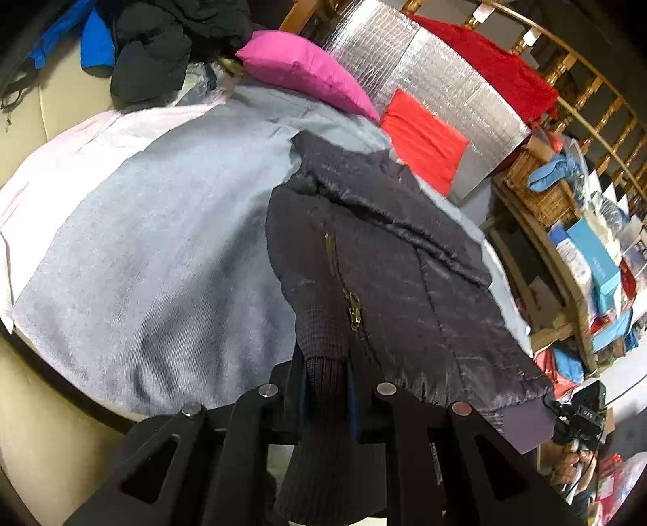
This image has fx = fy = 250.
(1) What is the true 3D distance from the dark quilted jacket at x=396, y=283 to the silver quilted panel at x=409, y=77?
Solution: It comes to 37.9 inches.
(2) Need to know how much deeper the silver quilted panel at x=409, y=77 is than the grey knit blanket at x=162, y=251.
Solution: Around 20.7 inches deeper.
(3) Measure how much further back the magenta pillow at x=307, y=69 is relative to point x=203, y=201.
Solution: That's about 5.3 inches.
(4) More than 20 inches between the camera and the dark quilted jacket at x=396, y=283? Reply YES or NO.
Solution: NO
(5) What's the camera depth reading for the red cushion at x=423, y=138?
Solution: Maybe 32.1 inches.
(6) Is point x=226, y=274 or is point x=276, y=381 the farther one from the camera?
Solution: Point x=226, y=274 is further.
